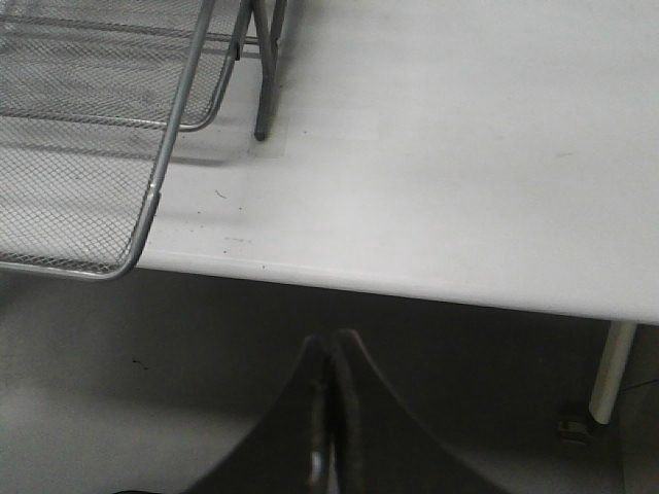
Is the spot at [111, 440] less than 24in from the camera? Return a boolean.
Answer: False
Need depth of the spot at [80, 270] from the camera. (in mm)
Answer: 271mm or so.
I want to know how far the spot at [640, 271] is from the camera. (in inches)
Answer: Close to 14.2in.
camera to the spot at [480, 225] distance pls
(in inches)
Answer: It's roughly 14.9in from the lens.
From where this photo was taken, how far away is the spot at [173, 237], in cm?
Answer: 38.7cm from the camera.
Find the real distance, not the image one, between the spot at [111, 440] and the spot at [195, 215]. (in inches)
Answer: They're about 32.0in apart.
